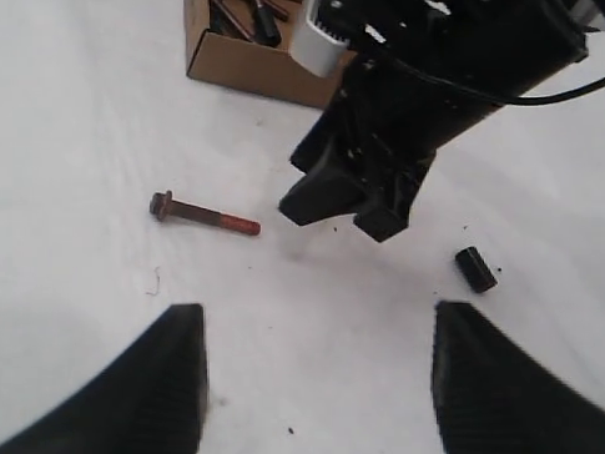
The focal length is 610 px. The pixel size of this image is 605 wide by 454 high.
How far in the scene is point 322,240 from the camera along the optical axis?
0.44 metres

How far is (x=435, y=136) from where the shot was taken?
12.39 inches

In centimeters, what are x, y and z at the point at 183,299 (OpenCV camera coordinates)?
(-7.0, 4.3, 36.9)

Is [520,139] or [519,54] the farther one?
[520,139]

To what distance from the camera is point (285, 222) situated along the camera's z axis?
17.16 inches

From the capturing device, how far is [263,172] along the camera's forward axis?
1.489ft

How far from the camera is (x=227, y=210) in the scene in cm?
42.0

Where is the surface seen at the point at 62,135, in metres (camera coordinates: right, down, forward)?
(-0.154, -0.059, 0.397)

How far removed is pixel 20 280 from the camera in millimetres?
336

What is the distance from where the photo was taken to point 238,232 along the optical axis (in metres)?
0.41

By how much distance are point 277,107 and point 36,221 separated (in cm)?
21.5

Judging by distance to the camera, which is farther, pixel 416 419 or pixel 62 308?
pixel 416 419

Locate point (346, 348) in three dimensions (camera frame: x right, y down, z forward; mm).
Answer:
(28, 77, 398)

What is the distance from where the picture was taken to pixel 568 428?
76 millimetres

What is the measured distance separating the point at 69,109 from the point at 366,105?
0.694 ft

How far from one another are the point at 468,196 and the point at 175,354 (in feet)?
1.56

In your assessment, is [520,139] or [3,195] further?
[520,139]

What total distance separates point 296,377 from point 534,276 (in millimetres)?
250

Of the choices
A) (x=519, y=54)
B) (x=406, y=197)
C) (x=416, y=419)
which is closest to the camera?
(x=519, y=54)

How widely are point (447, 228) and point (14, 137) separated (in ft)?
1.07

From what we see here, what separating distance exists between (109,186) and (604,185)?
0.51 metres

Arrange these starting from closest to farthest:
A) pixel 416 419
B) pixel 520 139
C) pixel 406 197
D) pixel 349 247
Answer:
pixel 406 197
pixel 416 419
pixel 349 247
pixel 520 139

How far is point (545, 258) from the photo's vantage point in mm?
537
